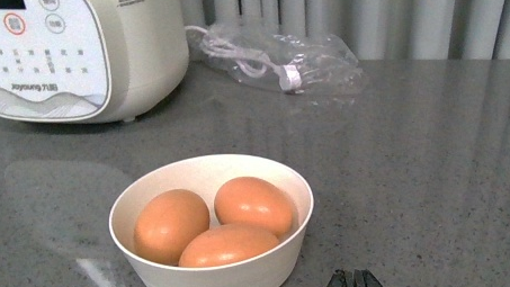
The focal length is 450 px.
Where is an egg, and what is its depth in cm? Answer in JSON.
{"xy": [232, 243], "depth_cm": 23.7}
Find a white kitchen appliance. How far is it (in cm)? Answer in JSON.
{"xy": [64, 24], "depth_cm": 38.6}
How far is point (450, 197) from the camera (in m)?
0.353
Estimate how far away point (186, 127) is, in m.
0.474
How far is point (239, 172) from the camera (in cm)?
31.0
